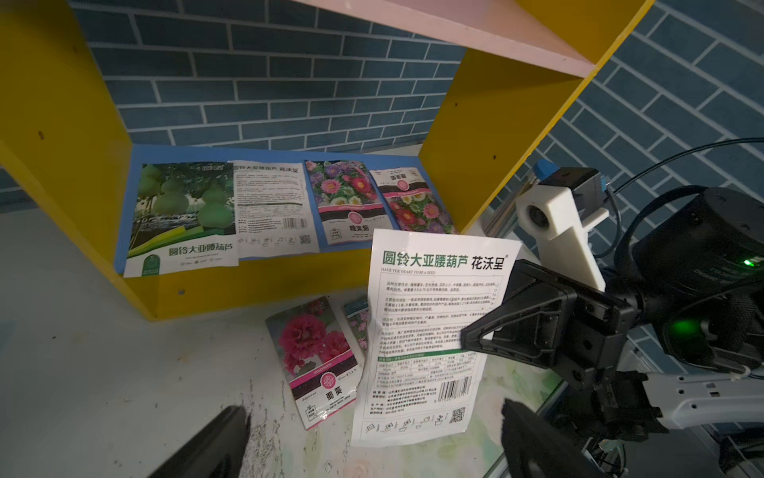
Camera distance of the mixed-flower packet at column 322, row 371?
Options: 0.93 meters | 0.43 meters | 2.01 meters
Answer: 0.43 meters
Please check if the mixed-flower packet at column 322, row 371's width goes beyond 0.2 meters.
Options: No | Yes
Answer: No
